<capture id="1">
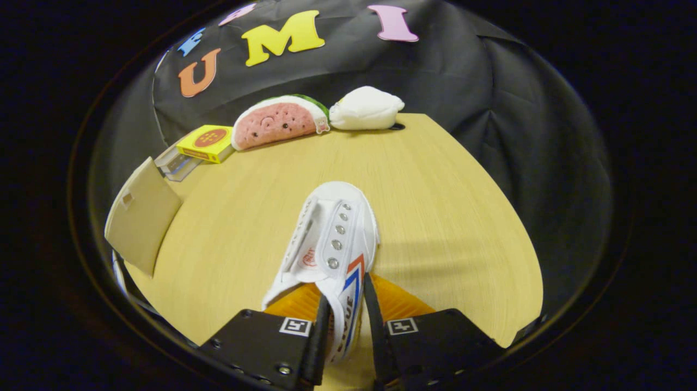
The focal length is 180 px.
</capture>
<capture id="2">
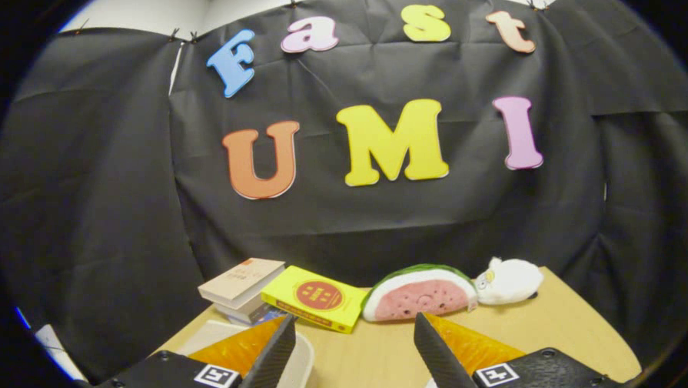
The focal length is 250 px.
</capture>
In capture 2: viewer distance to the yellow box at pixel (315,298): 59.5 cm
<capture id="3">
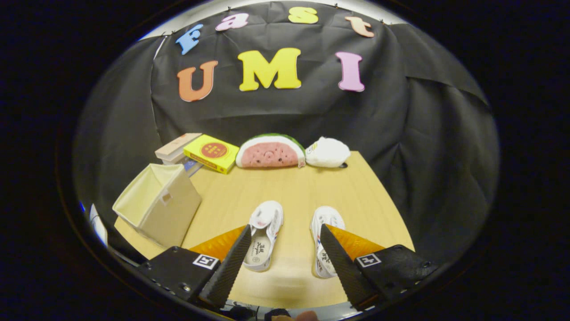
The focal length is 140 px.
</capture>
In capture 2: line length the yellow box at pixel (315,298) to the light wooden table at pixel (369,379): 29.2 cm
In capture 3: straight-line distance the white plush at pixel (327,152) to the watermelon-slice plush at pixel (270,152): 23.0 cm
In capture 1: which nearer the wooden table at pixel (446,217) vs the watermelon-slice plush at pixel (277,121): The wooden table
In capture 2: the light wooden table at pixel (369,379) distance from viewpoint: 34.9 cm
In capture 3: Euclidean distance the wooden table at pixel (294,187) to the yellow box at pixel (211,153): 42.4 cm
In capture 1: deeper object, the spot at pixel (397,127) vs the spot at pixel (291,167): The spot at pixel (397,127)
